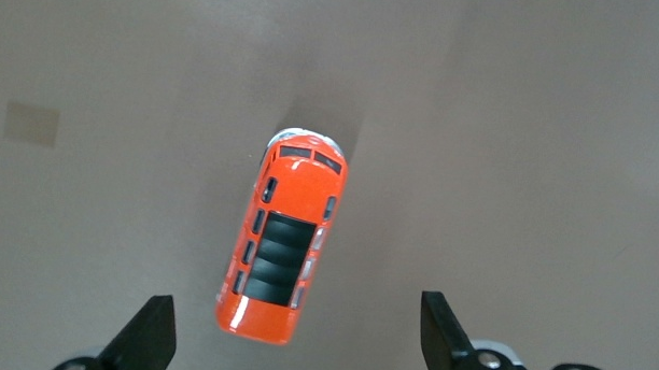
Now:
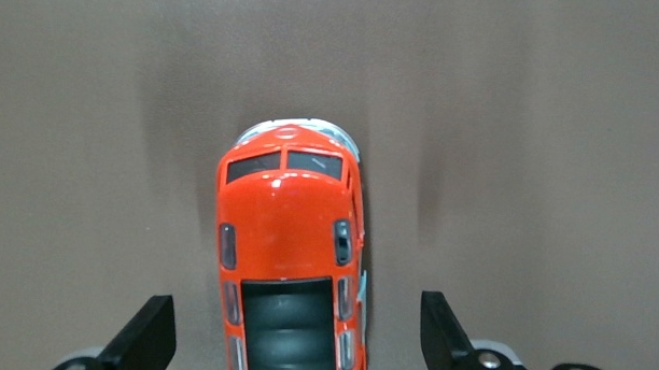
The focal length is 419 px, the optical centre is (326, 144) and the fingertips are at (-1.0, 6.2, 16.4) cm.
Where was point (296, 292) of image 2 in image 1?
[295, 225]
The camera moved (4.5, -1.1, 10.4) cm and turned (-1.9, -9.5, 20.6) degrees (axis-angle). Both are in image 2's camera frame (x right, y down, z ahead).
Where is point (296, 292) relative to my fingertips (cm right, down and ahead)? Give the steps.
Match in image 1: (295, 225)
Lens distortion: small
With the camera's turn undone = (295, 225) rotated by (1.9, 9.5, -20.6) degrees = (391, 205)
Parallax in x = 391 − 296 = 95 px
Pixels from centre = 391 − 326 = 65 px
Depth = (focal length × move right − pixels from centre × move ahead) ÷ parallax = (419 × 4.5 − 65 × 10.4) ÷ 95 = (1885.5 − 676) ÷ 95 = 1209.5 ÷ 95 = 12.7 cm
Right of the camera = (x − centre x) × depth ÷ focal length = (296 − 326) × 12.7 ÷ 419 = -0.9 cm
Down from the camera = (y − centre y) × depth ÷ focal length = (292 − 144) × 12.7 ÷ 419 = 4.5 cm
From the fingertips = (right, down, depth) − fingertips = (-0.9, 4.5, 12.7) − (-1.0, 6.2, 16.4) = (0.1, -1.7, -3.7) cm
Would closing now pinch that exact spot? no
